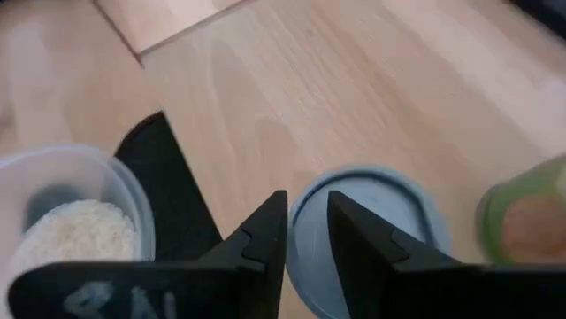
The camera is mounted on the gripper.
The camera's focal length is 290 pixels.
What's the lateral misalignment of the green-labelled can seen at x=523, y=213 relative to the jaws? 9.8 centimetres right
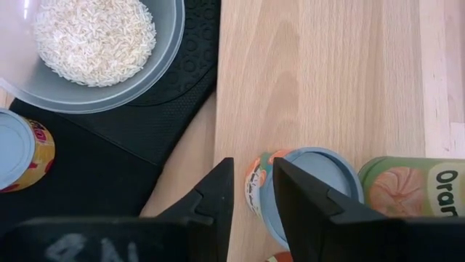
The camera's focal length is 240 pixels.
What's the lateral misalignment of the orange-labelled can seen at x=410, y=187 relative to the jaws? 10.9 centimetres right
